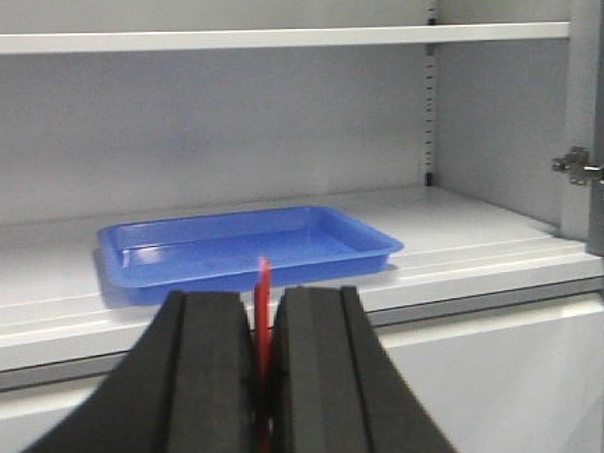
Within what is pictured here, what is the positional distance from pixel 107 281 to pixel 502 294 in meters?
0.453

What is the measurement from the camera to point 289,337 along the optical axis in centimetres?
9.9

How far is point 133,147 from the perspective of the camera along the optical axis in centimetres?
105.2

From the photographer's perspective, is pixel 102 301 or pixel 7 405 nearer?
pixel 7 405

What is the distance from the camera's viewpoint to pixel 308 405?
84 mm

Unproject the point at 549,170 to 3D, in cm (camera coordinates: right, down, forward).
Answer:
(34.3, -7.9, 97.1)

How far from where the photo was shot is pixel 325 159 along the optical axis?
1173 millimetres

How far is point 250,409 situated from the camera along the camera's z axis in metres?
0.087

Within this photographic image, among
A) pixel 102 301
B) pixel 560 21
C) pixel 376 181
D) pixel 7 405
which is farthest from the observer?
pixel 376 181

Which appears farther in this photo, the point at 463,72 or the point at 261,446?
the point at 463,72

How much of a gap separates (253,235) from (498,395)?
360mm

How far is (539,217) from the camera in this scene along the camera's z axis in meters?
1.006

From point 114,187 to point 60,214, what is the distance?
0.091 meters

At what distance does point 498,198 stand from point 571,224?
0.624 ft

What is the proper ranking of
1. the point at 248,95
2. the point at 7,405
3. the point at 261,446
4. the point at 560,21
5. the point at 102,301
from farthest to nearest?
the point at 248,95 > the point at 560,21 > the point at 102,301 > the point at 7,405 > the point at 261,446

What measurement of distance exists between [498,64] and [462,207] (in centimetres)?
22.7

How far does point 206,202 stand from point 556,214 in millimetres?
529

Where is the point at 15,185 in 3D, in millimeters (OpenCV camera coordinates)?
(-431, -61, 1003)

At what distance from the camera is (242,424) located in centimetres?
8.2

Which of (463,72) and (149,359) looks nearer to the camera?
(149,359)

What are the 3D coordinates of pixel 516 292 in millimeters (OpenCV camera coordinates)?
(248, 75, 822)

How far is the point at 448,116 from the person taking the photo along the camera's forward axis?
3.895 ft

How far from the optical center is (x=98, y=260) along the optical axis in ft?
2.773
